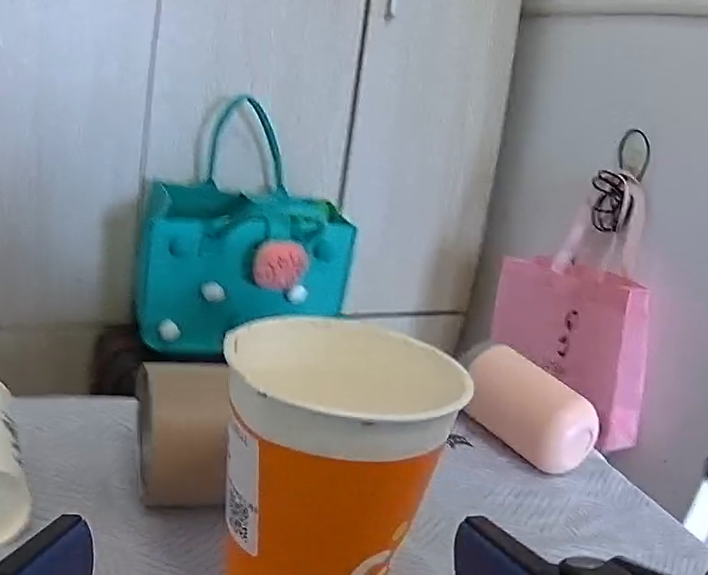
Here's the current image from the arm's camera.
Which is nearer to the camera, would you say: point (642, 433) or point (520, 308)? Point (642, 433).
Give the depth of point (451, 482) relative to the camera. 42.5 cm.
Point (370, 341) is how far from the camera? 26.2 cm.
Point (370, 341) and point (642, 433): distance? 88.5 cm.
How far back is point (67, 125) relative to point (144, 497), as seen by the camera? 58.6 cm.
